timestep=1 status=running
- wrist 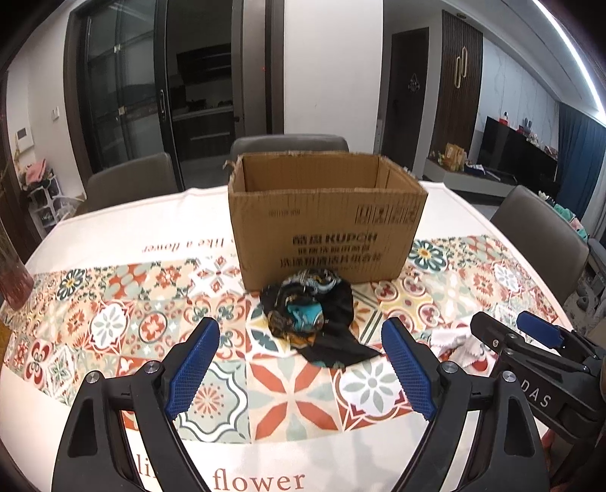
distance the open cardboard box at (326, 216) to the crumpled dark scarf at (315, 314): 10.7 cm
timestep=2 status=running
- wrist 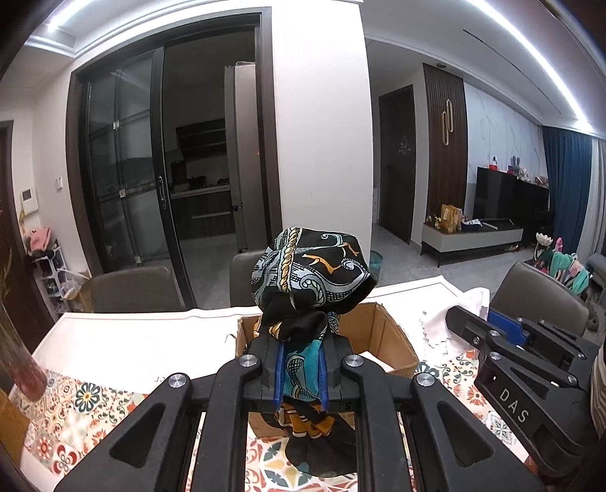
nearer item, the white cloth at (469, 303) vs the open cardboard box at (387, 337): the white cloth
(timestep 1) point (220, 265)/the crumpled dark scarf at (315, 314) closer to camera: the crumpled dark scarf at (315, 314)
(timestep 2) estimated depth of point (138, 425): 4.2 cm
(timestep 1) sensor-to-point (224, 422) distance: 18.6 cm
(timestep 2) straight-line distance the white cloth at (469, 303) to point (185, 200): 351.5 cm
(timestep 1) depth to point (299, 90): 108.6 cm
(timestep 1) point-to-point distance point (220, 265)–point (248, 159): 17.7 cm
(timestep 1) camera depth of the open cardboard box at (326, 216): 24.7 cm
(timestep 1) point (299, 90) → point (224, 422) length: 144.4 cm
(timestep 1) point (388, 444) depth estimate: 16.7 cm
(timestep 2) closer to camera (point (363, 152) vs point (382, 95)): point (363, 152)
